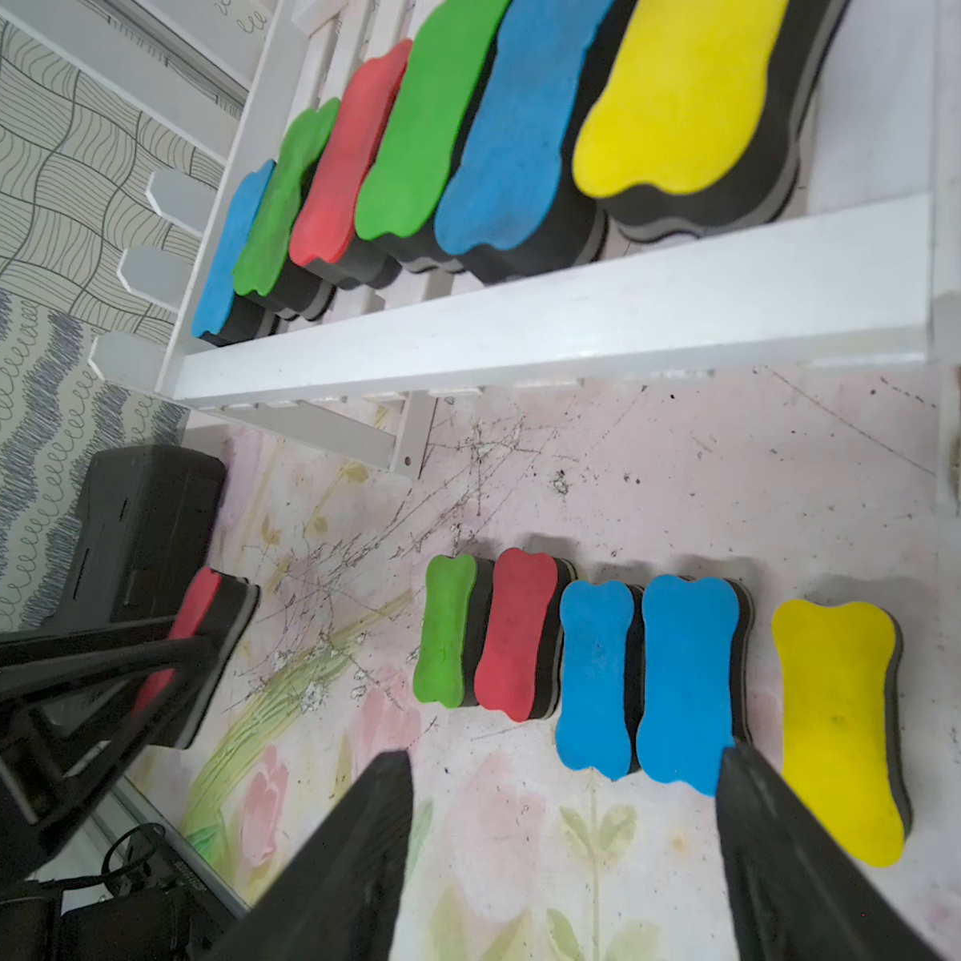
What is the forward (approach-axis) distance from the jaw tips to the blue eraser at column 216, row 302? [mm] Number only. 152
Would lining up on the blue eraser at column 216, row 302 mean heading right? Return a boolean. false
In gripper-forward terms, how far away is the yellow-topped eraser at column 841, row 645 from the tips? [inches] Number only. 2.8
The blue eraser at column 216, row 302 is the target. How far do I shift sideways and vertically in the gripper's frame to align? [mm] left: 136, up: 49
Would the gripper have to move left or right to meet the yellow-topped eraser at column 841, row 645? right
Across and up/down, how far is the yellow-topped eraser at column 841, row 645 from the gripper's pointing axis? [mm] right: 91, down: 38
